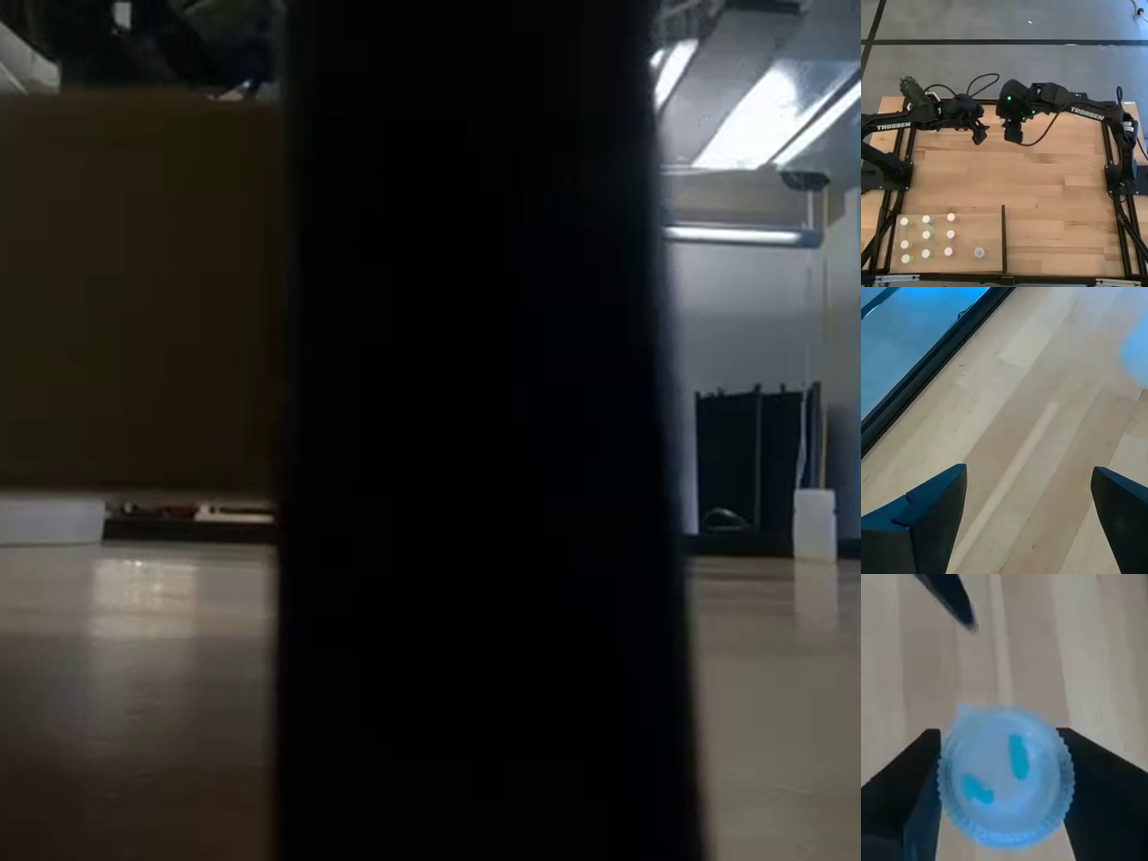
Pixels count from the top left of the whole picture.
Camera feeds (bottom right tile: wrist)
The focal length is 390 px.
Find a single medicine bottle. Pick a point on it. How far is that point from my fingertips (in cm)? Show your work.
Where the fingertips would meet: at (996, 743), depth ≈ 10.9 cm
Single medicine bottle: at (1004, 777), depth ≈ 8.3 cm
Ahead = object depth − fingertip depth = 8.3 − 10.9 = -2.6 cm
Right of the fingertips ≈ -0.1 cm
Down from the fingertips ≈ 0.3 cm
Total distance = √(ahead² + right² + down²) = √((-2.6)² + (-0.1)² + 0.3²) = 2.6 cm
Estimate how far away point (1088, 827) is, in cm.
8.0
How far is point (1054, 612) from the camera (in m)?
0.356
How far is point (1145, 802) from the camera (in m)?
0.063
